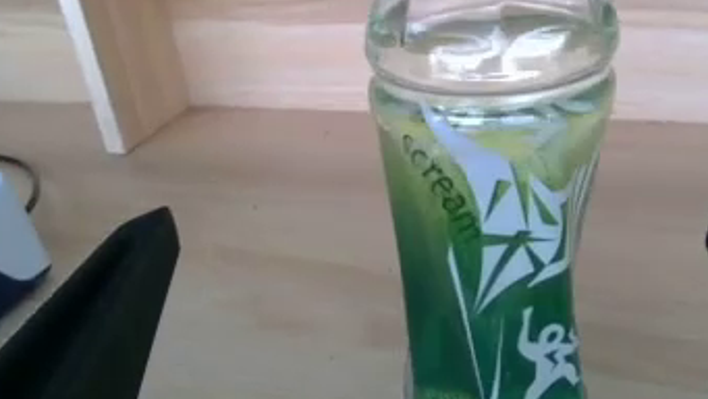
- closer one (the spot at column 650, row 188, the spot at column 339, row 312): The spot at column 339, row 312
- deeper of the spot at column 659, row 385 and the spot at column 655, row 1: The spot at column 655, row 1
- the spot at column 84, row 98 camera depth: 0.68 m
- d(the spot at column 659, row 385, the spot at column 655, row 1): 0.28 m
